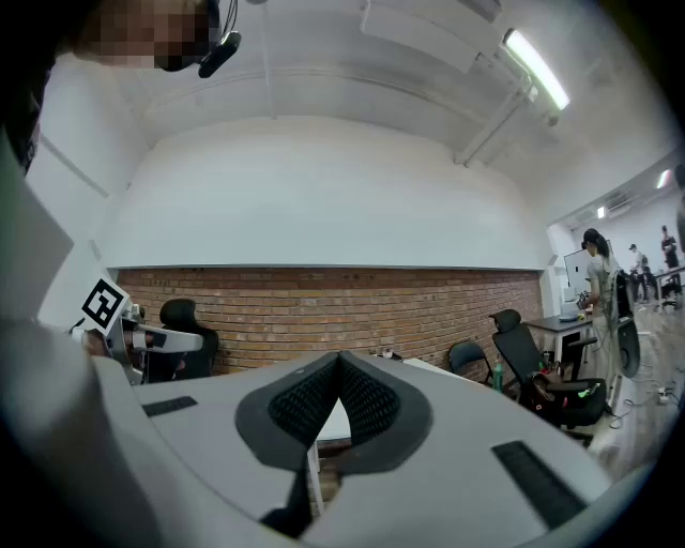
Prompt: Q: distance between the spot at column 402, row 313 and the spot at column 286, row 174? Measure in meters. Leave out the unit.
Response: 1.417

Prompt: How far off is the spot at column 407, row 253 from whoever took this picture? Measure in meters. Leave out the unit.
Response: 1.134

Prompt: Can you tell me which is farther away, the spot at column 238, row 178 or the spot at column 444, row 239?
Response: spot at column 444, row 239

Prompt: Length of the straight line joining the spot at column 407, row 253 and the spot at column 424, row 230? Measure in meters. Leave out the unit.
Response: 0.290

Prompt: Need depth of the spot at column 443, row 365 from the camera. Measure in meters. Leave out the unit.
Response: 1.116

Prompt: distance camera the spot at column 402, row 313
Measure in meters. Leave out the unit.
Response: 1.181

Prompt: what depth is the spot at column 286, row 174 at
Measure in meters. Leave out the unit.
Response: 1.131

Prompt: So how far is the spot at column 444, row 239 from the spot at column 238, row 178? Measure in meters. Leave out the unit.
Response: 1.780

